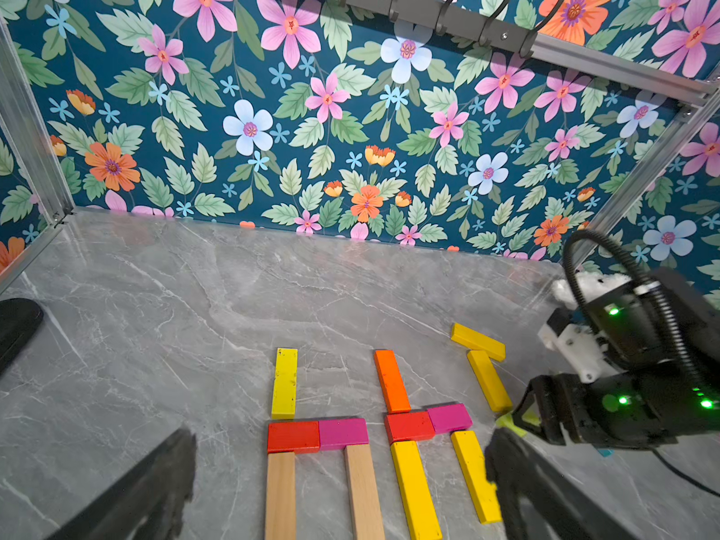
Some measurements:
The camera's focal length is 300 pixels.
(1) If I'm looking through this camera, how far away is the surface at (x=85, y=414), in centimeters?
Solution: About 32cm
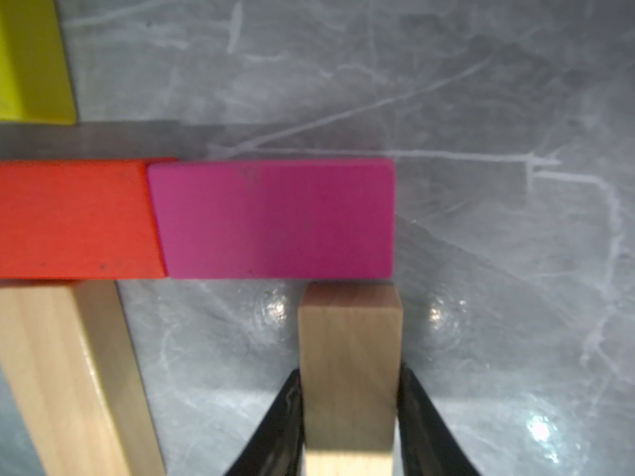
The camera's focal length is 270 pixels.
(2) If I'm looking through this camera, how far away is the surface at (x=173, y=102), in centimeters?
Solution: About 8cm
